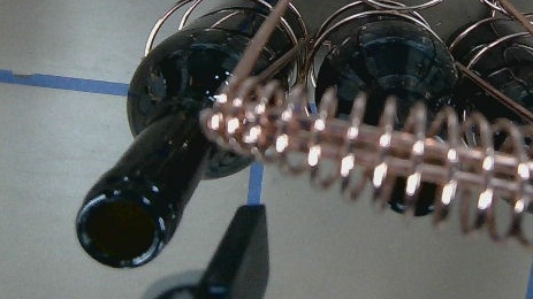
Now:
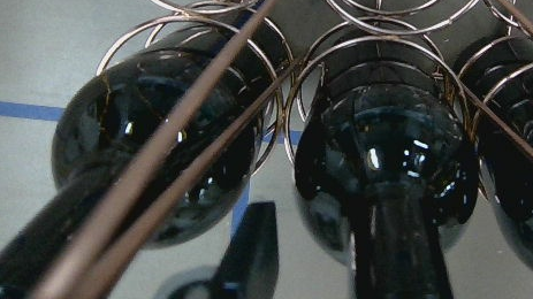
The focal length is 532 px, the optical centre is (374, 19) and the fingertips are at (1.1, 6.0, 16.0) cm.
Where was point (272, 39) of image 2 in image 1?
[292, 17]
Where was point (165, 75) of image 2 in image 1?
[212, 42]
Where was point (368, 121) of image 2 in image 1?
[376, 48]
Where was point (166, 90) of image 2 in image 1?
[215, 53]
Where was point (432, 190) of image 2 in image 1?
[430, 97]
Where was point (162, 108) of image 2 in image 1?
[213, 66]
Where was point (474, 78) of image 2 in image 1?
[462, 53]
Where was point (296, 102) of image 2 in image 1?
[310, 74]
